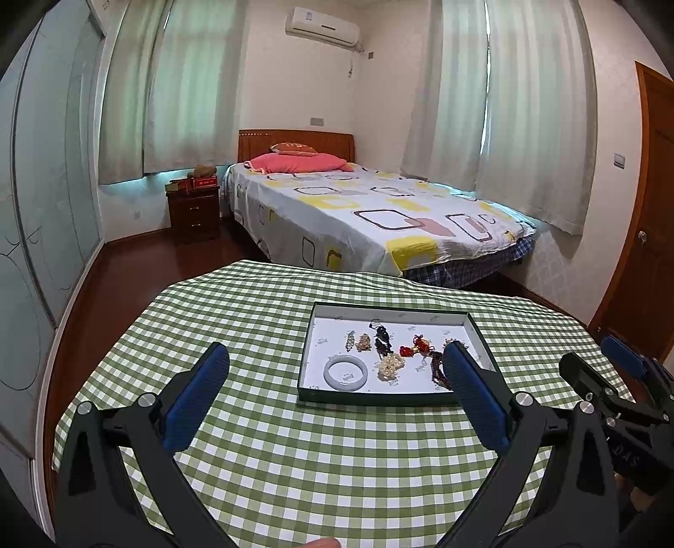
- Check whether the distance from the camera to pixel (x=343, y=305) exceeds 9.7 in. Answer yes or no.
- Yes.
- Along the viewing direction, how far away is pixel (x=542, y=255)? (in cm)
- 140.1 cm.
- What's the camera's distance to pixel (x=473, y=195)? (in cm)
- 177.2 cm.
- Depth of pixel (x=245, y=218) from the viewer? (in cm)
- 175.4 cm.
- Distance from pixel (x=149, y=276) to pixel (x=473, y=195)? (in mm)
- 2475 mm.
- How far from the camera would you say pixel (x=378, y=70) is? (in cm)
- 218.7 cm.
